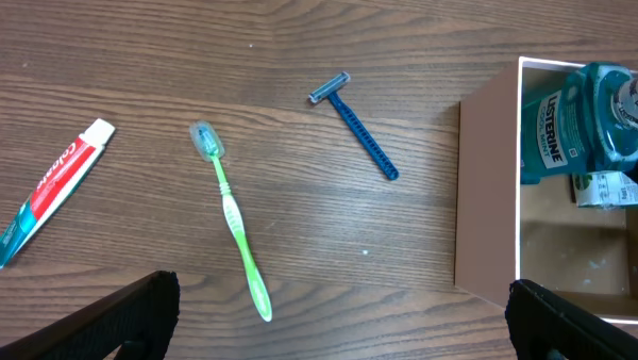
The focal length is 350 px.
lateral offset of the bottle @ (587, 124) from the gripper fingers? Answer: The lateral move that lines the hand up with the bottle @ (587, 124) is 0.162 m to the right.
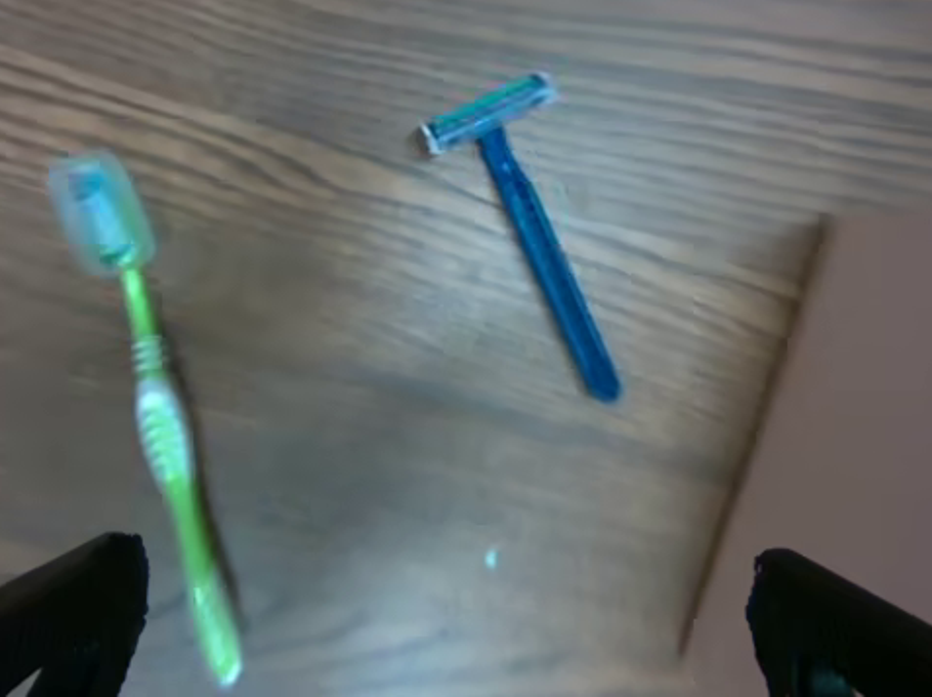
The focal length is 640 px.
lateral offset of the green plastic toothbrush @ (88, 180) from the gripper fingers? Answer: The lateral move that lines the hand up with the green plastic toothbrush is 0.104 m to the left.
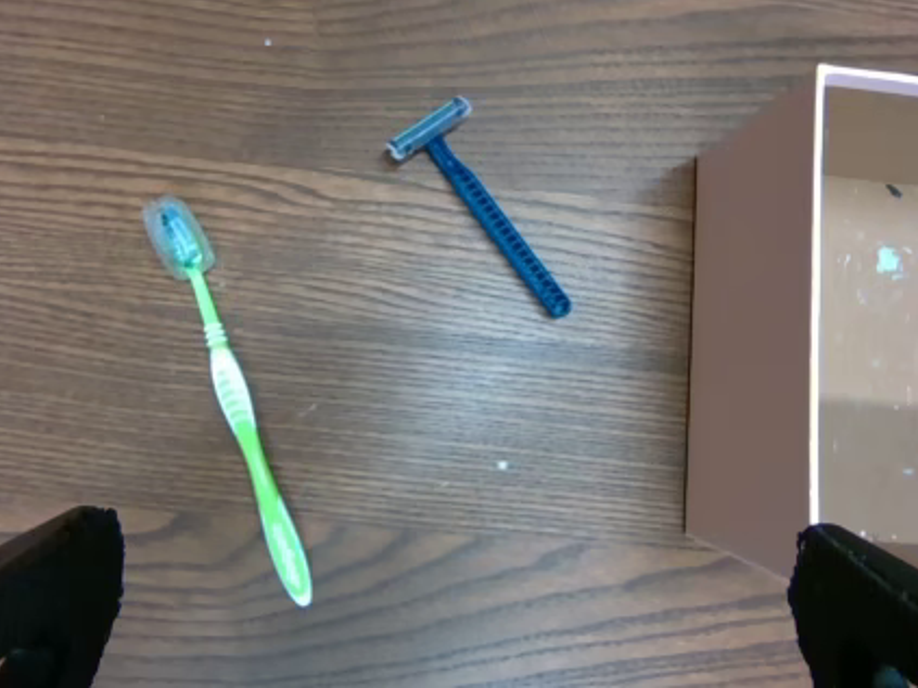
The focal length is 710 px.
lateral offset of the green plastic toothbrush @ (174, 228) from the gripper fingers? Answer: The lateral move that lines the hand up with the green plastic toothbrush is 0.120 m to the left.
